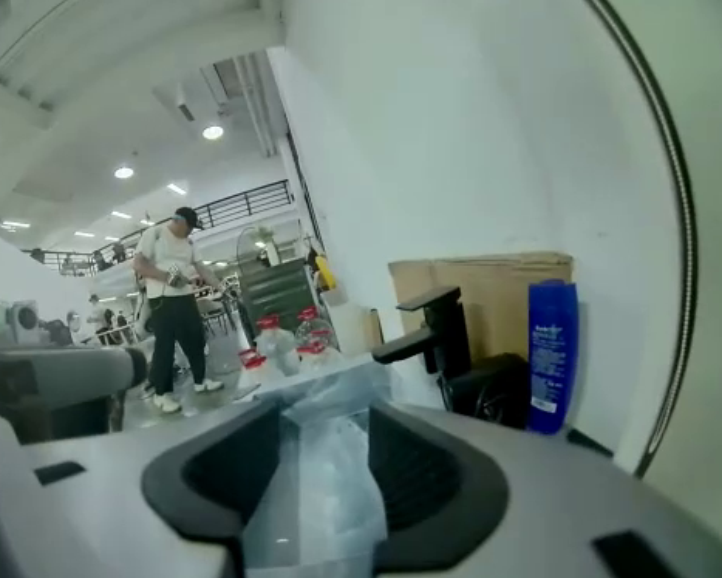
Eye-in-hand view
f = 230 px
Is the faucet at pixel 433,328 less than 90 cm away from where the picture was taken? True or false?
True.
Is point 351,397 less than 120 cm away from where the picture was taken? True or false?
True.
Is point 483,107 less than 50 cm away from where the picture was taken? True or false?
True.
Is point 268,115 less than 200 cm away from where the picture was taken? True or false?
False.
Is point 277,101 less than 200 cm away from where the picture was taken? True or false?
False.
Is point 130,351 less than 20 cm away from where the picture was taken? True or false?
True.
